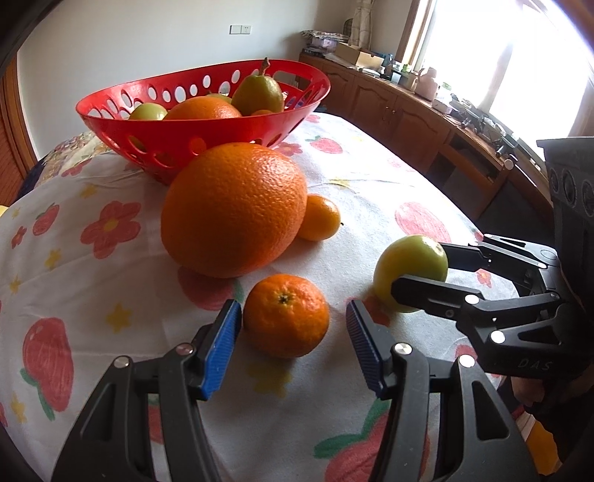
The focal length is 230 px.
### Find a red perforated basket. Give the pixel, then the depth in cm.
208,130, 11.1 centimeters

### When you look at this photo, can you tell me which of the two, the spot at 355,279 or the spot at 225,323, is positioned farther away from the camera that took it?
the spot at 355,279

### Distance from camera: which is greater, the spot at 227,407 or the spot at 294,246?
the spot at 294,246

